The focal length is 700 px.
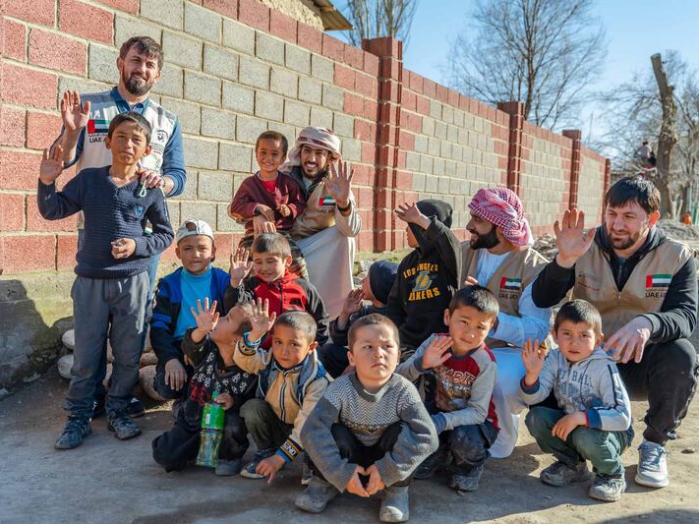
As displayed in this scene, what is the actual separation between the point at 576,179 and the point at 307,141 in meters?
14.0

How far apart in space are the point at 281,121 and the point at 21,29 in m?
2.79

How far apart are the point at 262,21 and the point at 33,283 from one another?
3.29m

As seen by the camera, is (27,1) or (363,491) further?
(27,1)

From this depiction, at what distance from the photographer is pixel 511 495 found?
3.13 meters

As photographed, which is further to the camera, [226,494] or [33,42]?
[33,42]

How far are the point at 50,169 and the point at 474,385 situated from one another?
235 centimetres

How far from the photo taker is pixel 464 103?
11.0m

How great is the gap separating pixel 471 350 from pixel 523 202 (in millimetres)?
11100

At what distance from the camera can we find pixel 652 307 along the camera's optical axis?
3619 mm

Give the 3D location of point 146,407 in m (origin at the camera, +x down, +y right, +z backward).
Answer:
(0.91, -1.27, -4.37)

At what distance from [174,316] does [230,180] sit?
243cm

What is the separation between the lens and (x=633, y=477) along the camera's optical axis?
3.37 m

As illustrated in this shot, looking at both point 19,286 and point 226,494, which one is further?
point 19,286

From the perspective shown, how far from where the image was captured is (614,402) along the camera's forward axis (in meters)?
3.15

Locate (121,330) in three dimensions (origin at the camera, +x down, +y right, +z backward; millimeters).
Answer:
(376, -1247, -3807)

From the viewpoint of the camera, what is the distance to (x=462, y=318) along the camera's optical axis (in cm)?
326

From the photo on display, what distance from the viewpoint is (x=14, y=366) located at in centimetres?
441

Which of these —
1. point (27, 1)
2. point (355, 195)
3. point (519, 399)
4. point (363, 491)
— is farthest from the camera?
point (355, 195)

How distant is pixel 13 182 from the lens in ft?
14.3

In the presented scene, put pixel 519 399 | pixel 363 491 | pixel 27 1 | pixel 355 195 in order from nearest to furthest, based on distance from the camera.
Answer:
pixel 363 491 → pixel 519 399 → pixel 27 1 → pixel 355 195

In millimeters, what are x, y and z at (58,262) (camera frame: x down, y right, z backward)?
(7, -1957, -4686)

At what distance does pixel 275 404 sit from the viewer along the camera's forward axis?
129 inches
